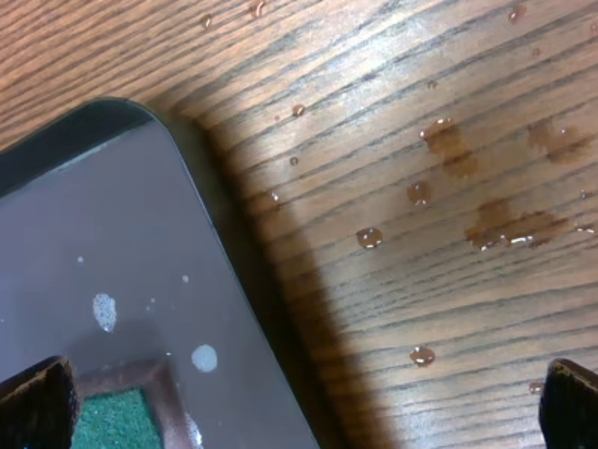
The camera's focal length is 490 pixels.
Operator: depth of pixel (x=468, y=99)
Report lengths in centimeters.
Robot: About 17.0 cm.
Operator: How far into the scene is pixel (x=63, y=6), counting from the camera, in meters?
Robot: About 0.196 m.
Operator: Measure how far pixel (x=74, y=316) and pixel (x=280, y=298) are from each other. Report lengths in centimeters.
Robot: About 10.1 cm.
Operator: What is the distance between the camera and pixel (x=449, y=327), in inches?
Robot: About 7.6 in.
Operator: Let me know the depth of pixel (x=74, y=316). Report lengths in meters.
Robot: About 0.230 m.
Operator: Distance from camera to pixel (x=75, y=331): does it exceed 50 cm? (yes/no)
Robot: No.
